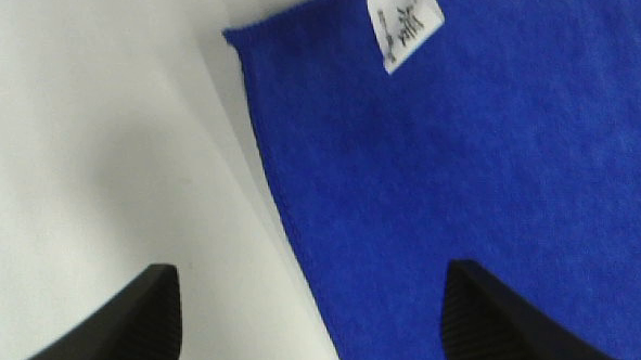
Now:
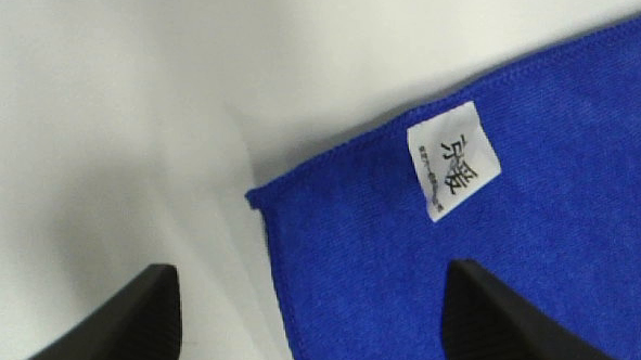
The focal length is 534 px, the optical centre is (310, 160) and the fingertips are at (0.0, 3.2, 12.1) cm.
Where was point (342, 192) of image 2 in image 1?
[310, 50]
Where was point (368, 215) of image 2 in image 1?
[334, 74]
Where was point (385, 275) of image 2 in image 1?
[350, 129]
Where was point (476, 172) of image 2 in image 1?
[423, 24]
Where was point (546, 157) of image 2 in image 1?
[491, 25]
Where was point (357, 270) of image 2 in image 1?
[325, 123]
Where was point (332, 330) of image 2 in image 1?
[305, 174]
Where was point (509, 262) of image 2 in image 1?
[459, 123]
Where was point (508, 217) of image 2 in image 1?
[457, 79]
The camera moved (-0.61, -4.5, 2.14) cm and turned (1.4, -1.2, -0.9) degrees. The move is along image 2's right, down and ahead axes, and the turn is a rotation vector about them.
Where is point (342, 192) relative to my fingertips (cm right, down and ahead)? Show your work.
In image 1: (310, 50)
Lens distortion: small
With the camera's turn undone = (310, 50) rotated by (-1.4, 1.2, 0.9) degrees = (323, 64)
Shift in y = 64 − 192 = -128 px
Pixels from centre = 64 − 160 = -96 px
Depth = (focal length × move down − pixels from centre × move ahead) / shift = (534 × (-4.5) − (-96) × 2.14) / (-128) = (-2403 − (-205.44)) / (-128) = -2197.56 / (-128) = 17.2 cm
Right of the camera = (x − centre x) × depth / focal length = (342 − 310) × 17.2 / 534 = 1.0 cm
Down from the camera = (y − centre y) × depth / focal length = (192 − 160) × 17.2 / 534 = 1.0 cm
Offset = (right, down, depth) − fingertips = (1.0, 1.0, 17.2) − (0.0, 3.2, 12.1) = (1.0, -2.2, 5.1) cm
If I closed now, would that point be between the fingertips? no
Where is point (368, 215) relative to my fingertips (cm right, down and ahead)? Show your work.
In image 1: (334, 74)
Lens distortion: small
With the camera's turn undone = (334, 74) rotated by (-1.4, 1.2, 0.9) degrees = (346, 88)
Shift in y = 88 − 215 = -127 px
Pixels from centre = 88 − 160 = -72 px
Depth = (focal length × move down − pixels from centre × move ahead) / shift = (534 × (-4.5) − (-72) × 2.14) / (-127) = (-2403 − (-154.08)) / (-127) = -2248.92 / (-127) = 17.7 cm
Right of the camera = (x − centre x) × depth / focal length = (368 − 310) × 17.7 / 534 = 1.9 cm
Down from the camera = (y − centre y) × depth / focal length = (215 − 160) × 17.7 / 534 = 1.8 cm
Offset = (right, down, depth) − fingertips = (1.9, 1.8, 17.7) − (0.0, 3.2, 12.1) = (1.9, -1.4, 5.6) cm
If I closed now, would that point be between the fingertips? no
